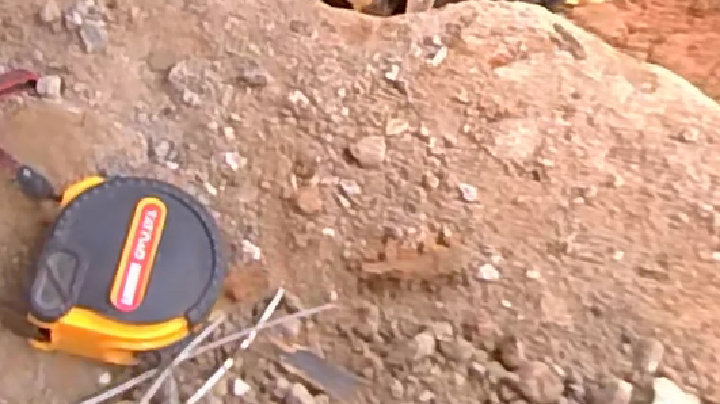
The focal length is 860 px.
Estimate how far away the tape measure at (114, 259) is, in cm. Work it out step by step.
Edge pixels: (29, 273), (223, 272)
Real size ≈ 7.6 cm
Apparent size = √((223 - 29)² + (273 - 272)²) = 194 px
Distance = focal length · real size / apparent size = 860 · 7.6 / 194 = 33.7 cm
